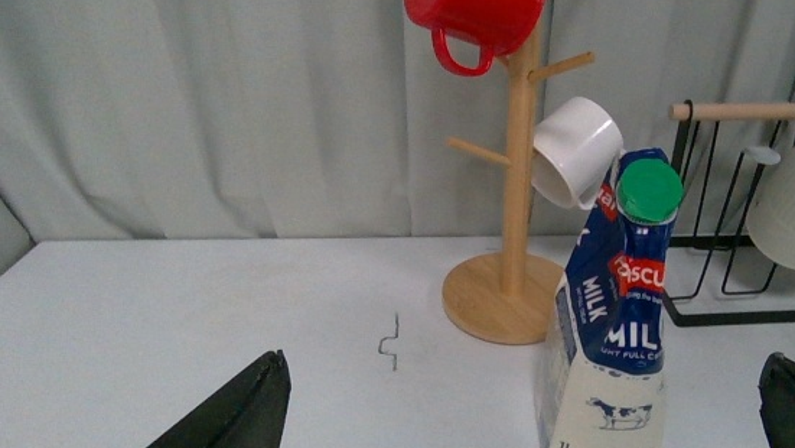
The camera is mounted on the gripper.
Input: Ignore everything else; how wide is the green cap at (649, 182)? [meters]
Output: about 0.029 m
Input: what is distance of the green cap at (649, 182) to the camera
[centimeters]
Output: about 27.4 cm
